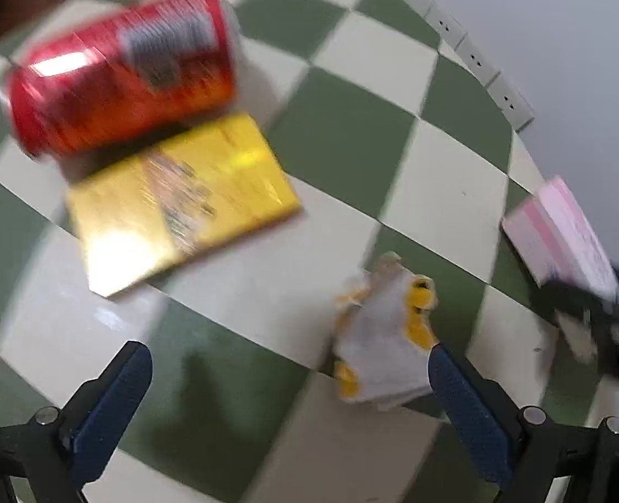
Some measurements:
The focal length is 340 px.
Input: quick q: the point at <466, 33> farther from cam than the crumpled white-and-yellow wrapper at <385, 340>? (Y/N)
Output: Y.
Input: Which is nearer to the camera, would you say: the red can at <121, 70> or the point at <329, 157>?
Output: The red can at <121, 70>.
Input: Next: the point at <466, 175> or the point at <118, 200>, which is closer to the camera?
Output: The point at <118, 200>.
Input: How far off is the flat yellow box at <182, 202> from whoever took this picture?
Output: 155 millimeters.
